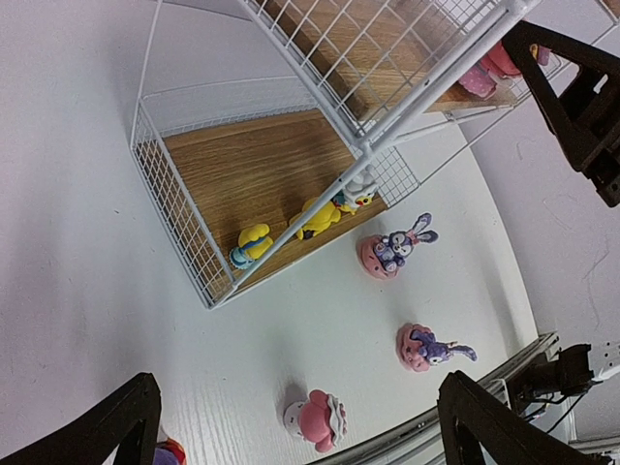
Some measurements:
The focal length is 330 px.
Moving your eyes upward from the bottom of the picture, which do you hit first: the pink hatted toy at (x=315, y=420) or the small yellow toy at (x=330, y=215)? the pink hatted toy
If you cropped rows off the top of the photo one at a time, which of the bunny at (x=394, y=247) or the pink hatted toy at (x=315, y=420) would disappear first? the bunny
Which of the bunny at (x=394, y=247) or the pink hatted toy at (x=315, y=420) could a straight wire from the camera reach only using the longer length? the bunny
